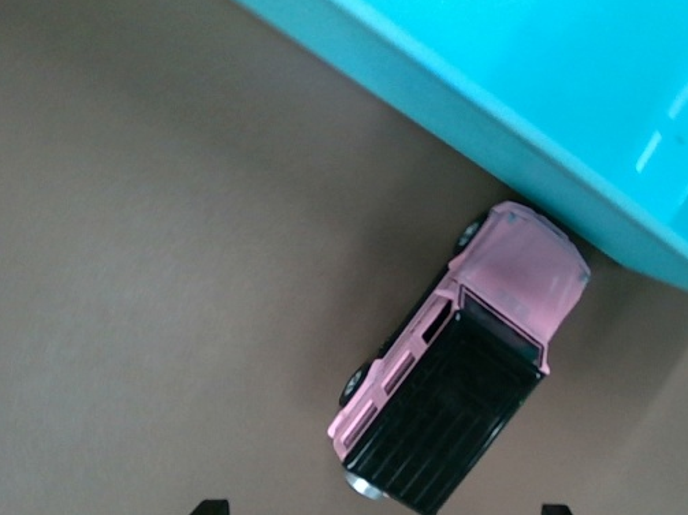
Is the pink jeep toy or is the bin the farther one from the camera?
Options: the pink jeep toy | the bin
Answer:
the bin
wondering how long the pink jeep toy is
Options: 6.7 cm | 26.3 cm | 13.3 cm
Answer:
13.3 cm
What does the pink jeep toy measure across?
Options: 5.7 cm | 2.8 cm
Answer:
5.7 cm
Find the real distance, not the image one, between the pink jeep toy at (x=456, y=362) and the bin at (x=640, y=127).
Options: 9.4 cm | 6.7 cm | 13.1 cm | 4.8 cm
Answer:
13.1 cm
